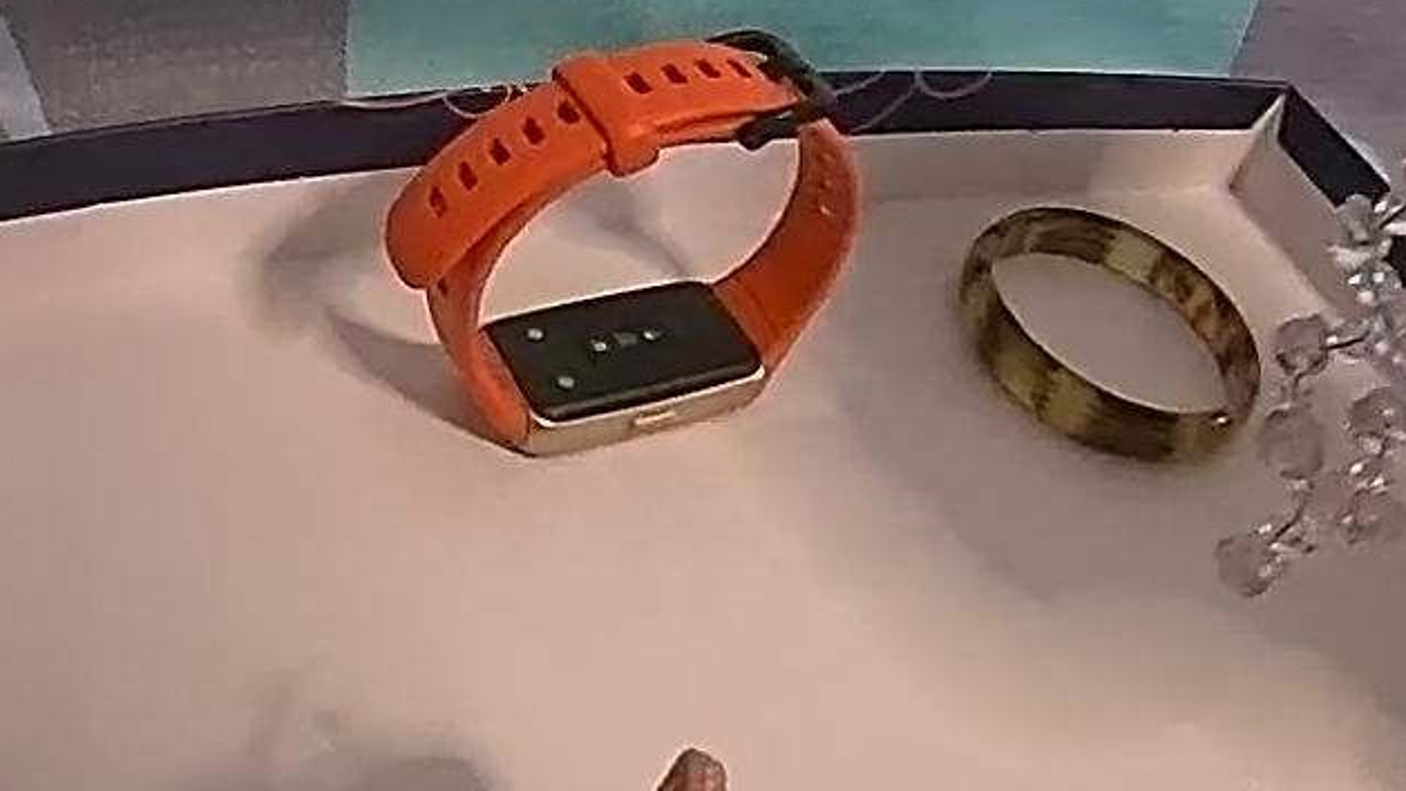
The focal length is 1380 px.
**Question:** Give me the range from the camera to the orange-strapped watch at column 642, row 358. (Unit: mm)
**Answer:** about 212 mm

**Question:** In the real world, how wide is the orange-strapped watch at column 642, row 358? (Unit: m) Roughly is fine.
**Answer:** about 0.07 m

